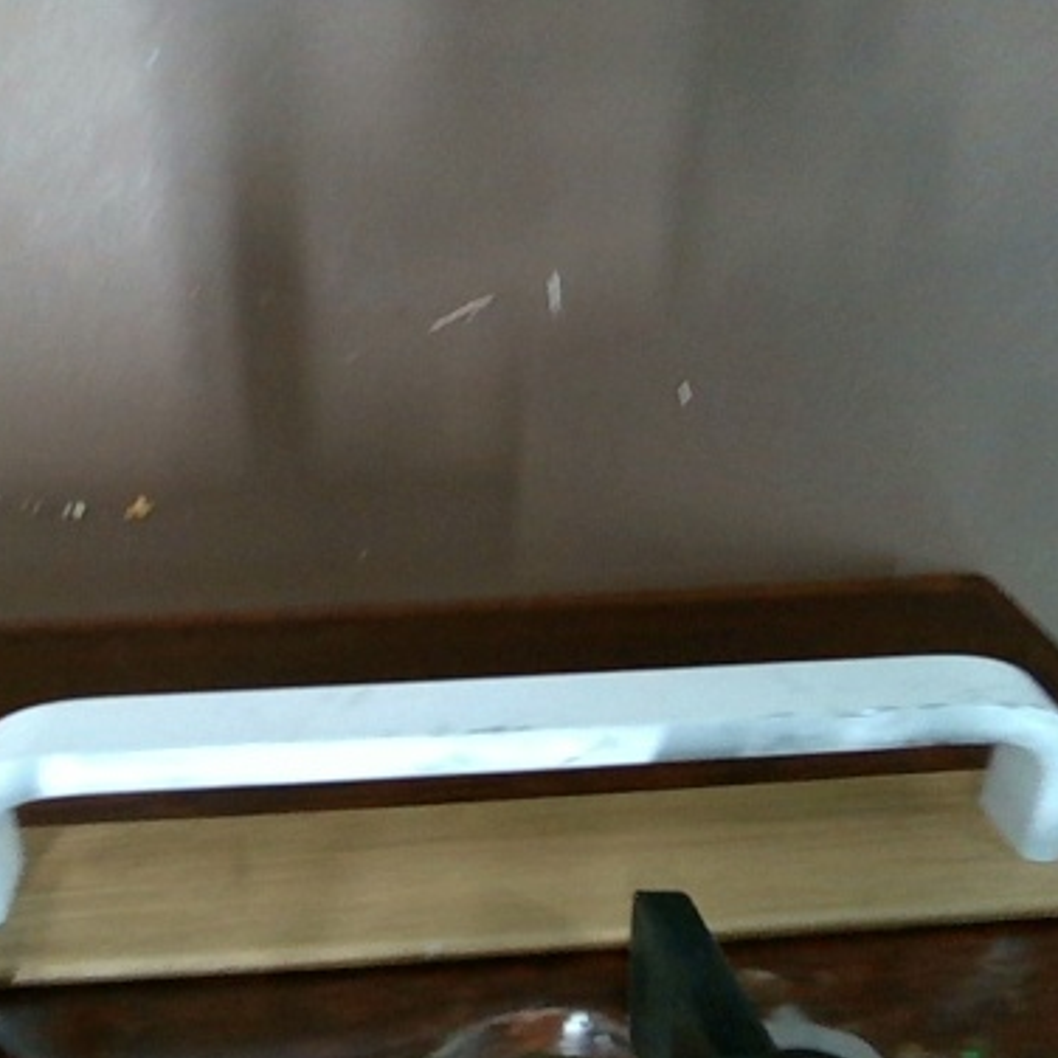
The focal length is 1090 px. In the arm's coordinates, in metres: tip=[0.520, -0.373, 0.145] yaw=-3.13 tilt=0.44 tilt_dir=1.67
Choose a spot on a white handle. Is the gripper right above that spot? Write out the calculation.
White handle: at (510, 741)
Spot straight below the gripper: (306, 916)
Error right in the picture ≈ 0.029 m
Error up in the picture ≈ 0.035 m
Picture right, in the arm's axes = (cos(yaw), sin(yaw)) = (cos(-3.13), sin(-3.13)) = (-1.000, -0.012)
Picture up, in the arm's axes = (-sin(yaw), cos(yaw)) = (0.012, -1.000)
Move = error right × picture right + error up × picture up = 0.029 × (-1.000, -0.012) + 0.035 × (0.012, -1.000) = (-0.029, -0.035) m
Target = tip + move = (0.520, -0.373) + (-0.029, -0.035) = (0.491, -0.408) m
Distance to move = √((-0.029)² + (-0.035)²) = 0.045 m
Lined up (within 0.02 m)? 0.045 ≥ 0.02, so no
